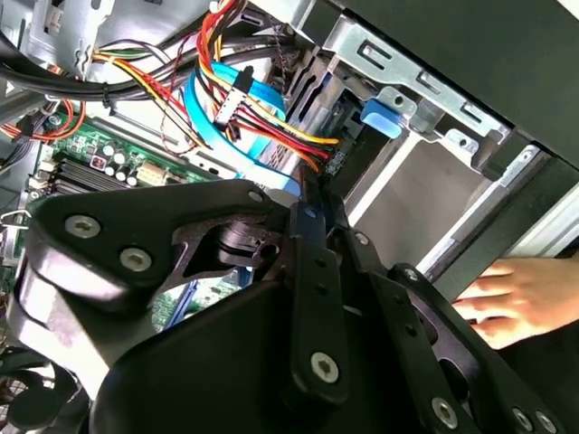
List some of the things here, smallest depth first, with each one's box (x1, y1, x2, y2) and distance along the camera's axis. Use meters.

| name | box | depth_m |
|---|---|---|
| metal drive bracket | [323, 16, 509, 143] | 0.119 |
| blue plastic latch | [360, 99, 403, 138] | 0.139 |
| blue flat cable | [185, 62, 299, 194] | 0.154 |
| black cable | [0, 32, 269, 92] | 0.198 |
| black cable | [150, 35, 295, 80] | 0.202 |
| black cable | [0, 36, 271, 100] | 0.203 |
| metal drive bracket | [28, 0, 115, 78] | 0.203 |
| black cable | [123, 46, 299, 100] | 0.217 |
| black cable | [157, 14, 206, 50] | 0.252 |
| green motherboard | [0, 120, 239, 331] | 0.282 |

